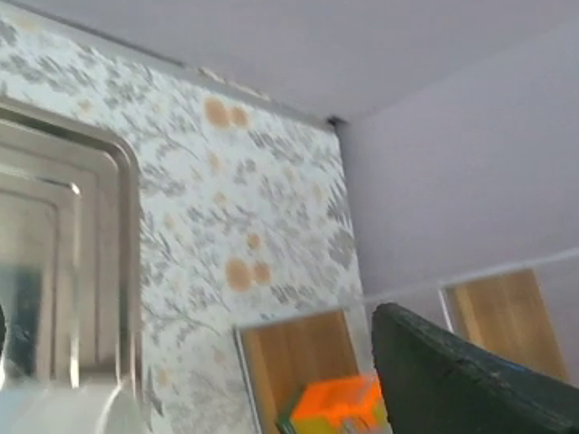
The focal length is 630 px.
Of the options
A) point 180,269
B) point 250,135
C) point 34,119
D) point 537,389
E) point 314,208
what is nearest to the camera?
point 537,389

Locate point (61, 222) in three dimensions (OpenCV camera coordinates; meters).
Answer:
(-0.208, 0.005, 0.557)

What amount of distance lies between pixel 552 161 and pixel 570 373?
0.841 feet

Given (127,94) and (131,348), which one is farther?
(127,94)

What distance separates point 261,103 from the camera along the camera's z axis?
33.47 inches

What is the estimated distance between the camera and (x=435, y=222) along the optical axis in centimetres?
86.9

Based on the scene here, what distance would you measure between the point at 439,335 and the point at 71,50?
59.4 cm

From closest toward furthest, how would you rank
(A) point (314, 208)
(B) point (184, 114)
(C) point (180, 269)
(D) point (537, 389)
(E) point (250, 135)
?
1. (D) point (537, 389)
2. (C) point (180, 269)
3. (B) point (184, 114)
4. (E) point (250, 135)
5. (A) point (314, 208)

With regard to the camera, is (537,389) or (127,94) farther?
(127,94)

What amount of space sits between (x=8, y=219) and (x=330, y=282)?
453mm

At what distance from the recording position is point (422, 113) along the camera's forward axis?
915 millimetres

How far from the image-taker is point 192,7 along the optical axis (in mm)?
671

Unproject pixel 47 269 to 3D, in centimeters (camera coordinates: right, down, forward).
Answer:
(-21.3, 4.6, 53.2)

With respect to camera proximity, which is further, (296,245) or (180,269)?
(296,245)

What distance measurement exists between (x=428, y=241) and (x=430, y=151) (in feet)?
0.407

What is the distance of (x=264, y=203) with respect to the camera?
0.795m

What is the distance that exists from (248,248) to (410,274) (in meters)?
0.249

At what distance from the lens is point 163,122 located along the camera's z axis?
699mm

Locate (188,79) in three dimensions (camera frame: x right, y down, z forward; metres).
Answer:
(-0.121, -0.165, 0.755)

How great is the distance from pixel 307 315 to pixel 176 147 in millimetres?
258

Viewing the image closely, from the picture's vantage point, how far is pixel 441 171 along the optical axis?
2.887ft

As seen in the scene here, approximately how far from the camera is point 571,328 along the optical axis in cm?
68.5

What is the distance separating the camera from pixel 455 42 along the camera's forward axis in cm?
82.7
